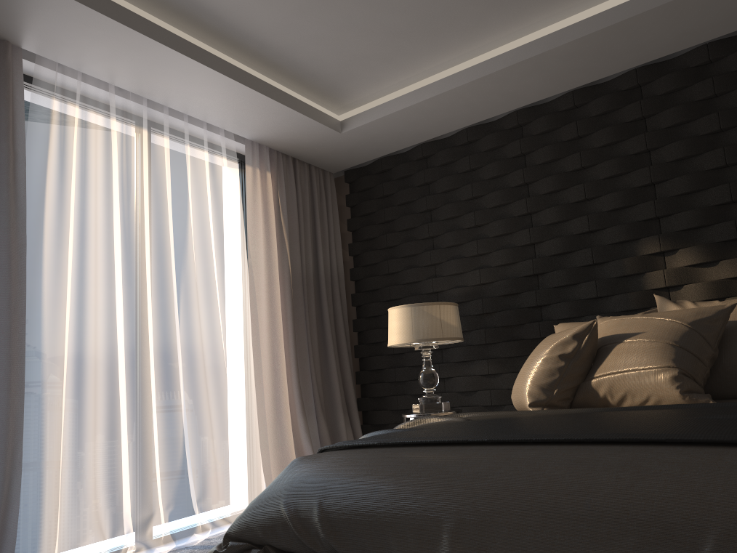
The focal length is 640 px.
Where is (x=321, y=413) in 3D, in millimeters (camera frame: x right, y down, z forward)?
(-321, 953, 4510)

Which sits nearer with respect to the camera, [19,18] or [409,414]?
[19,18]

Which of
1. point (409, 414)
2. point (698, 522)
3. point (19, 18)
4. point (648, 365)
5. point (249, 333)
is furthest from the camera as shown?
point (249, 333)

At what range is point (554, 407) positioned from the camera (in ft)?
8.54

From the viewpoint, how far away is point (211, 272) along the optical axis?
4.04 metres

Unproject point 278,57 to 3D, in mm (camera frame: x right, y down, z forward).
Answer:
(-510, -1258, 3740)

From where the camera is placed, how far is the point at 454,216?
14.4 ft

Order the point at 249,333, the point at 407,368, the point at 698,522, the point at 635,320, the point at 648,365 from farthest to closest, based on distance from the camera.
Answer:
the point at 407,368 > the point at 249,333 > the point at 635,320 > the point at 648,365 > the point at 698,522

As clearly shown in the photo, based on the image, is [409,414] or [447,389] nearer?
[409,414]

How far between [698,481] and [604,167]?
268 centimetres

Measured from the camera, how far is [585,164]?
375 centimetres

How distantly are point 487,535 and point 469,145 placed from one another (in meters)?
3.26

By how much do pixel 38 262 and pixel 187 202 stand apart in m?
0.97

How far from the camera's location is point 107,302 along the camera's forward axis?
3442mm

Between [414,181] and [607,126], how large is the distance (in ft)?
4.86

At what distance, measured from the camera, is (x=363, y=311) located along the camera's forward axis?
4923mm

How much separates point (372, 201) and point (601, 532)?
379 cm

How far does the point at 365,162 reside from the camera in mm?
5138

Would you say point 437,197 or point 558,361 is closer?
point 558,361

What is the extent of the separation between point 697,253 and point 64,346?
3.21 meters

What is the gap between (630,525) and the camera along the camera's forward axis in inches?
52.5

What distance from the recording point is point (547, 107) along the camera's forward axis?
3.99 metres

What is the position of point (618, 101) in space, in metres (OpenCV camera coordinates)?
(1.47, -1.04, 3.64)
